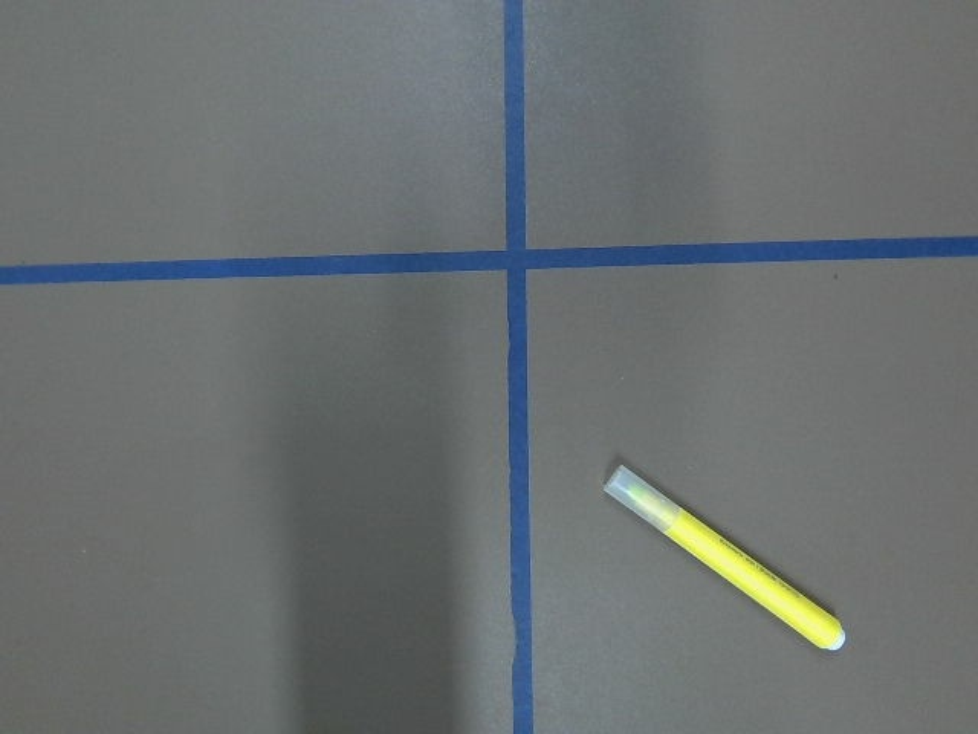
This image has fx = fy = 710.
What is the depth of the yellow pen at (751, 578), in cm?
34.0
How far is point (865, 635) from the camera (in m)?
0.348
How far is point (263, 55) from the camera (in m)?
0.377
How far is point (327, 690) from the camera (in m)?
0.364
